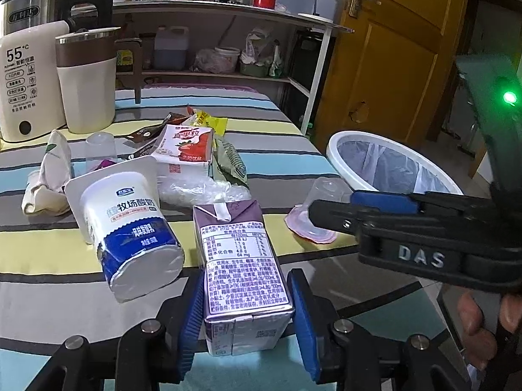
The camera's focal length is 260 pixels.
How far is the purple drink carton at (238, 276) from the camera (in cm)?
10.9
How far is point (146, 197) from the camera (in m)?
0.14
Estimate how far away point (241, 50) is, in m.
1.14
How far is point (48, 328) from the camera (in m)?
0.11
